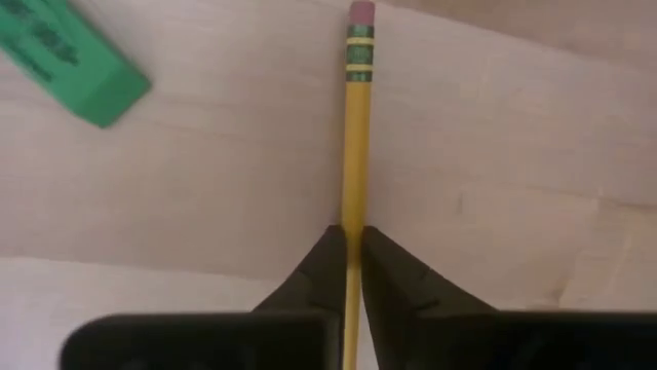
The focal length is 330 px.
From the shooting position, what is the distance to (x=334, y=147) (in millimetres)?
105

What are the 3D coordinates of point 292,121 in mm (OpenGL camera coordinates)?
(-11, 19, -102)

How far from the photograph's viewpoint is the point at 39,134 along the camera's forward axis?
9.5 centimetres

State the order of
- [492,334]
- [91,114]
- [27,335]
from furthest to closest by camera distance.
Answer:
[27,335] > [91,114] > [492,334]

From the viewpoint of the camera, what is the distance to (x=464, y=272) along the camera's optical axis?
12.5 centimetres

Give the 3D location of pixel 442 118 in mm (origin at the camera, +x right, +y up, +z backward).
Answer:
(37, 21, -107)

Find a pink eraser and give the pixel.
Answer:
[361,13]

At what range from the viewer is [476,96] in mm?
106

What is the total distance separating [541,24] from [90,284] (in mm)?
166

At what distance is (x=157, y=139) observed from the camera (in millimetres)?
99

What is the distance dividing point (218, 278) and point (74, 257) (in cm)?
4.6

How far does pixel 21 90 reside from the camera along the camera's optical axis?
0.299ft

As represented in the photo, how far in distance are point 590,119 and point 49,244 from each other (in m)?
0.18

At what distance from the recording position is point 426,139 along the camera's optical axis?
0.11 m

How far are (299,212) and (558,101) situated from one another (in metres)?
0.09

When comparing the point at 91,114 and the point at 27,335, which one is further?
the point at 27,335

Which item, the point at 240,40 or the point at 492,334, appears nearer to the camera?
the point at 492,334

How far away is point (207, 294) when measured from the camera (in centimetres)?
11.5
